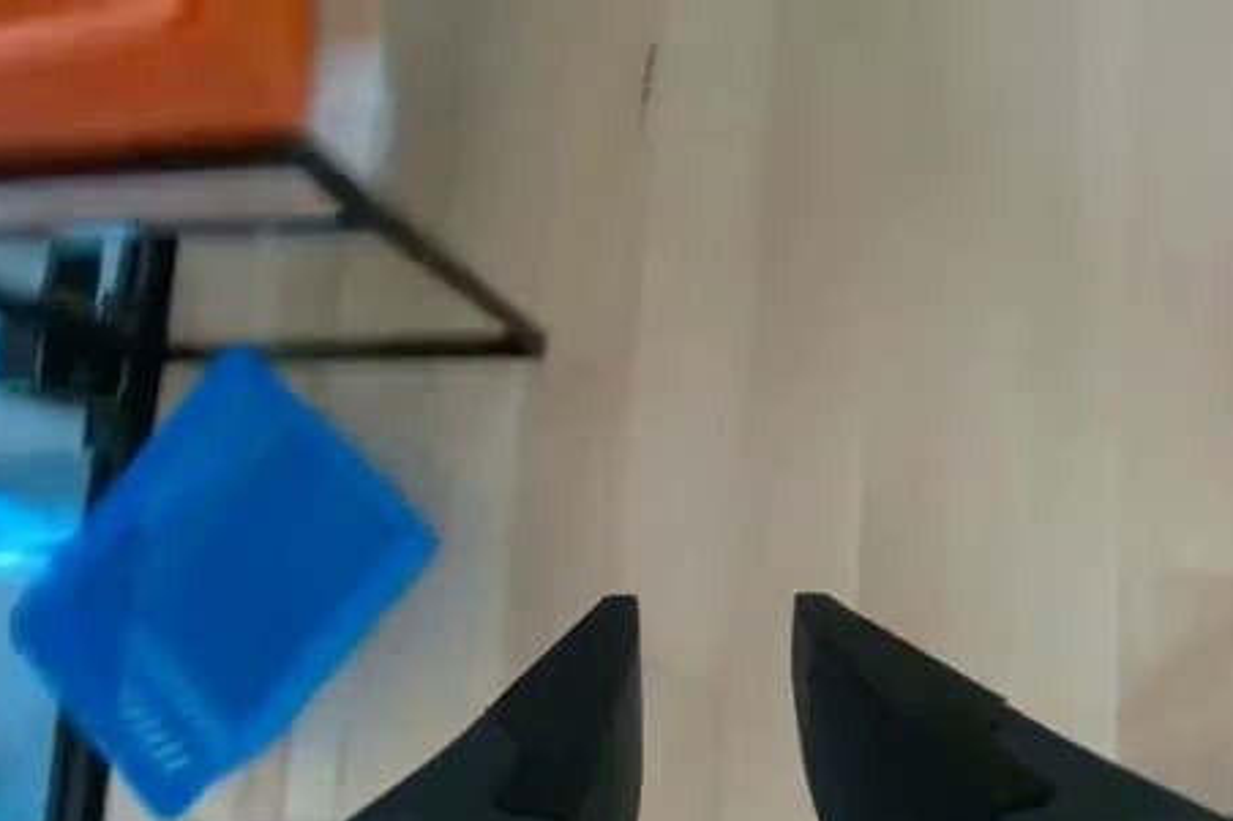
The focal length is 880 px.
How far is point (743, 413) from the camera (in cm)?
35.3
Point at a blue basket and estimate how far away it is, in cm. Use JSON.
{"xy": [249, 549], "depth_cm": 34.4}
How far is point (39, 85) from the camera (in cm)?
20.2
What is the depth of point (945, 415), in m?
0.335
